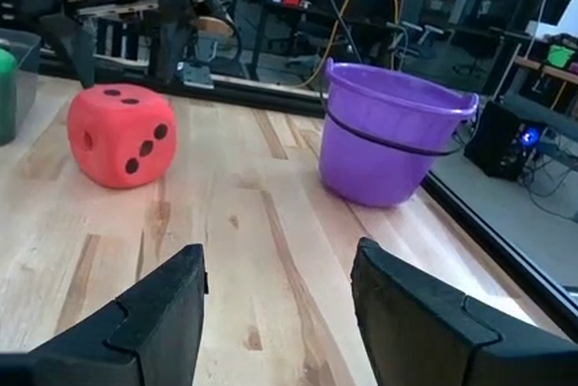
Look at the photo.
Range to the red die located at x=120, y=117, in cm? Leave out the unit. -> 37.2
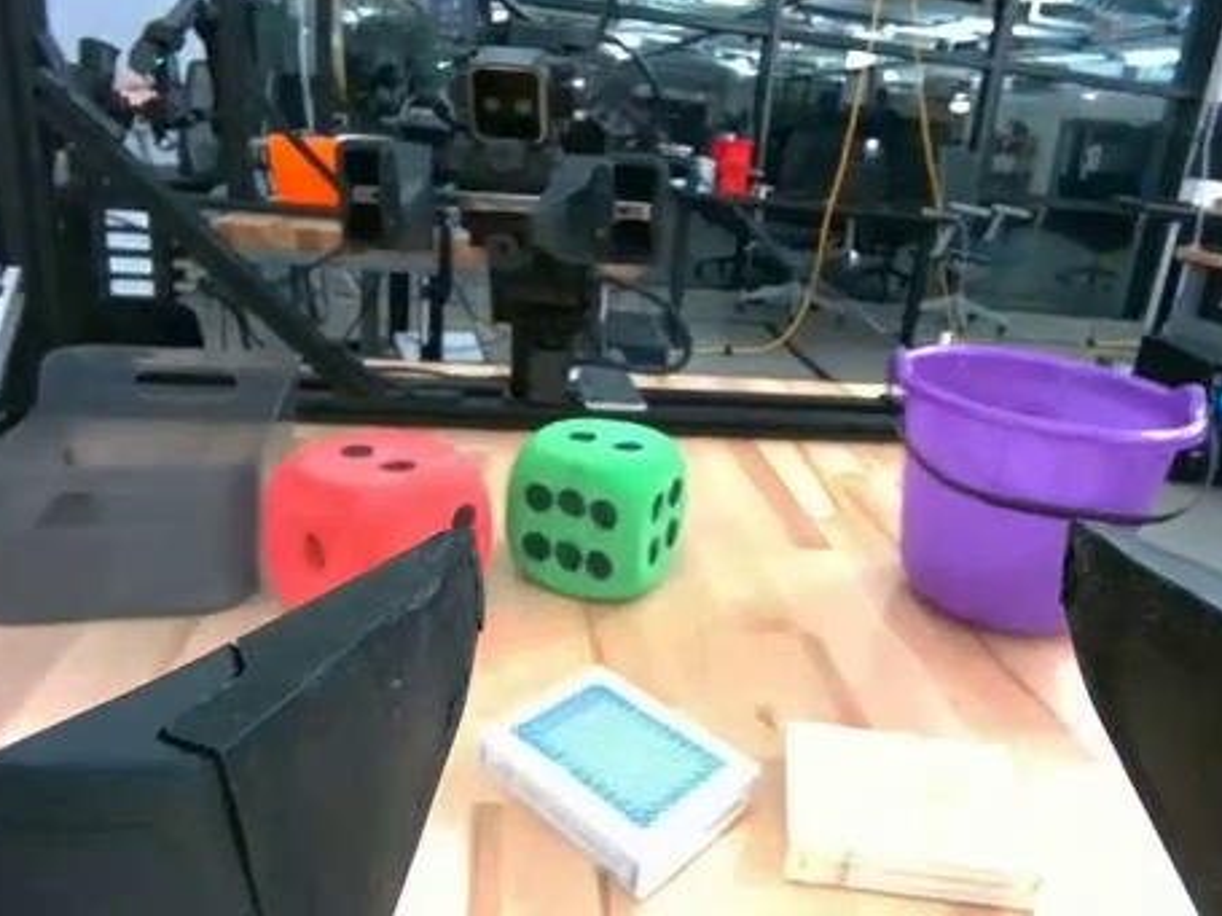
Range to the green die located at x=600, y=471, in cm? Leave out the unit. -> 44.8
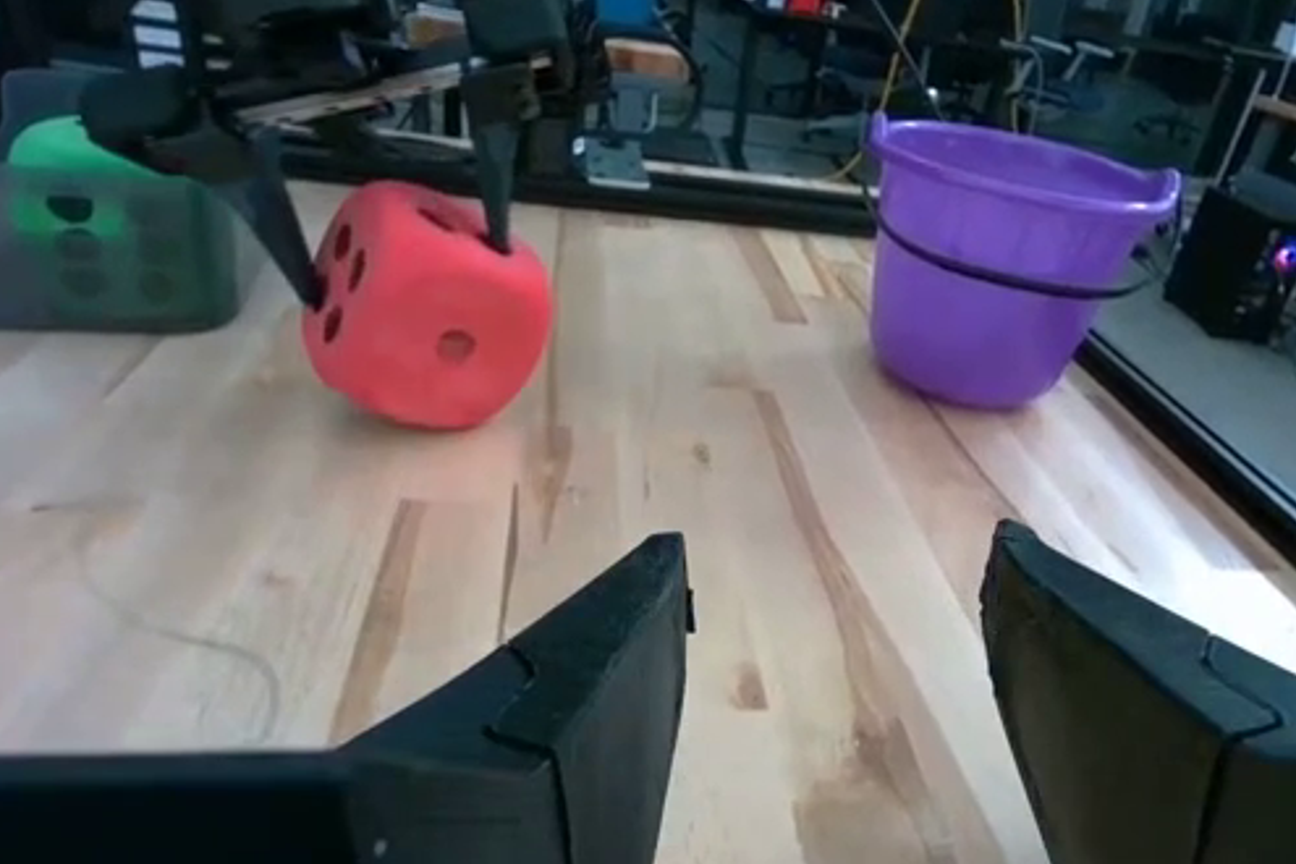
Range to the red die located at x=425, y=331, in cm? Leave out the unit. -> 35.0
